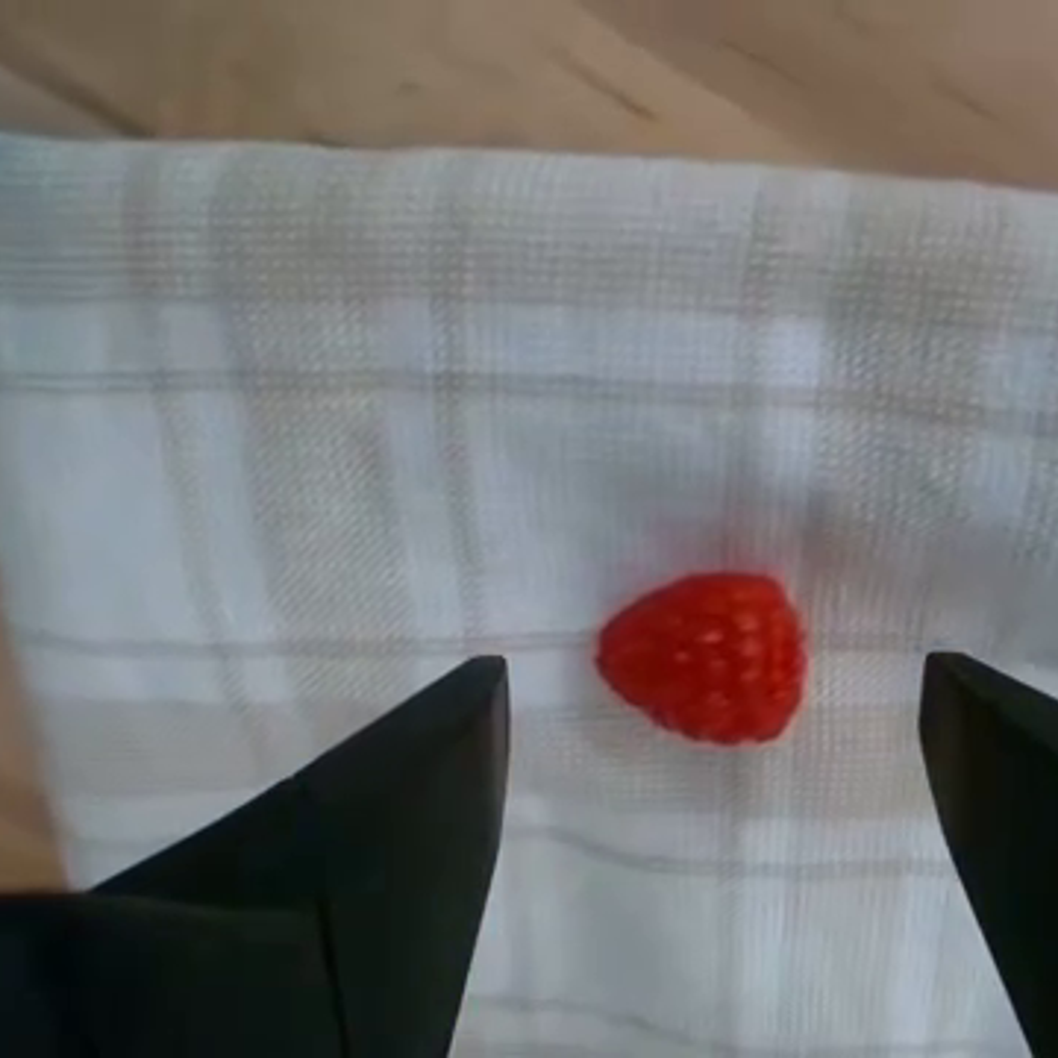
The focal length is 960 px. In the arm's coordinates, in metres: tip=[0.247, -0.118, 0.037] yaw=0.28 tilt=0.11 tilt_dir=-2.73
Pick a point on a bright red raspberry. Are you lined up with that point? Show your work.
Bright red raspberry: at (703, 659)
Spot straight below the gripper: (732, 631)
Offset right in the picture: about -0.003 m
Offset up in the picture: about -0.004 m
Picture right, in the arm's axes = (cos(yaw), sin(yaw)) = (cos(0.28), sin(0.28)) = (0.961, 0.276)
Picture up, in the arm's axes = (-sin(yaw), cos(yaw)) = (-0.276, 0.961)
Move = offset right * picture right + offset up * picture up = -0.003 * (0.961, 0.276) + (-0.004) * (-0.276, 0.961) = (-0.002, -0.005) m
Target = tip + move = (0.247, -0.118) + (-0.002, -0.005) = (0.245, -0.123) m
Distance to move = sqrt((-0.002)^2 + (-0.005)^2) = 0.005 m
Lined up (within 0.02 m)? 0.005 < 0.02, so yes
